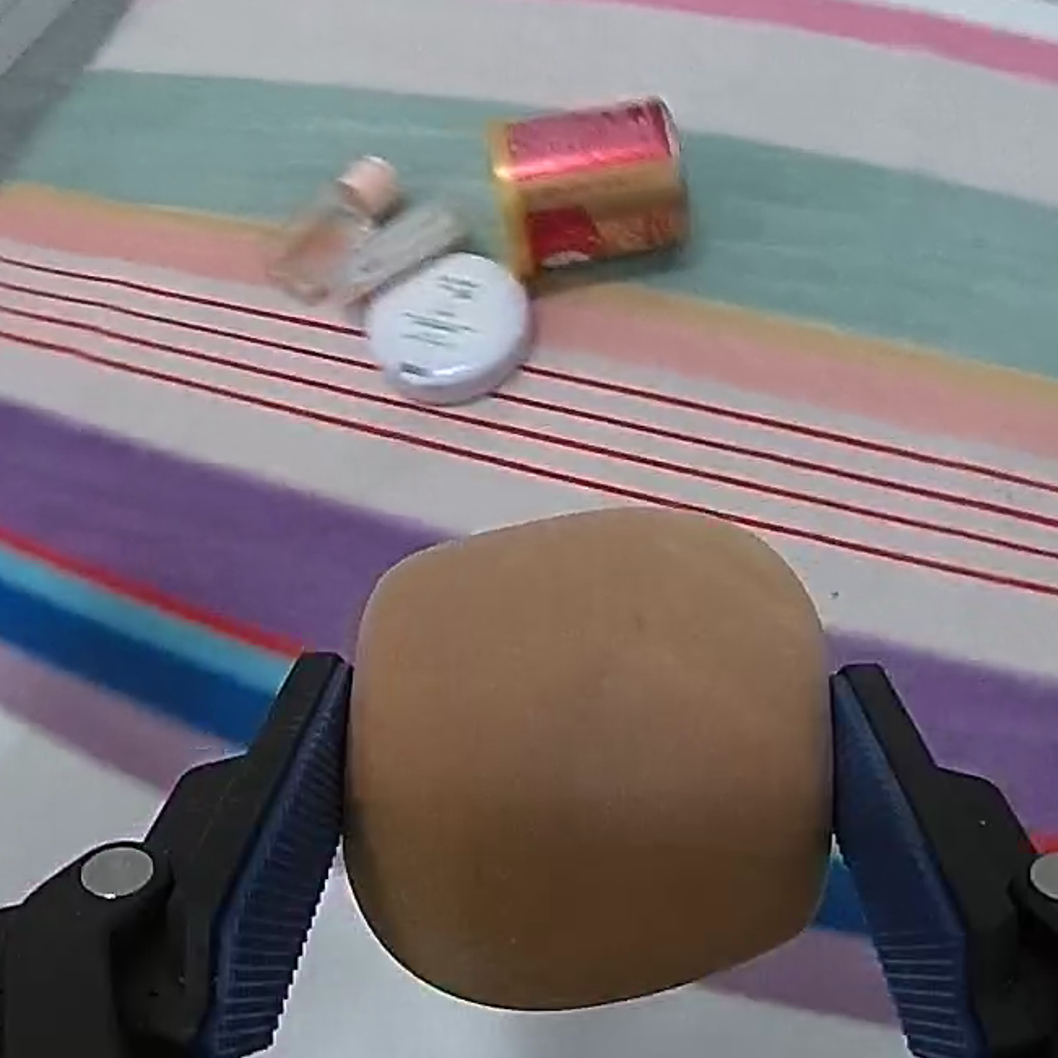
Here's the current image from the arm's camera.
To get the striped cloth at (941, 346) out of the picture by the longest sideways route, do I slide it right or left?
left
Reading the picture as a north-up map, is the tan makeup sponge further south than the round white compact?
yes
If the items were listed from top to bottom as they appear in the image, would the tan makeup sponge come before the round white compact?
no
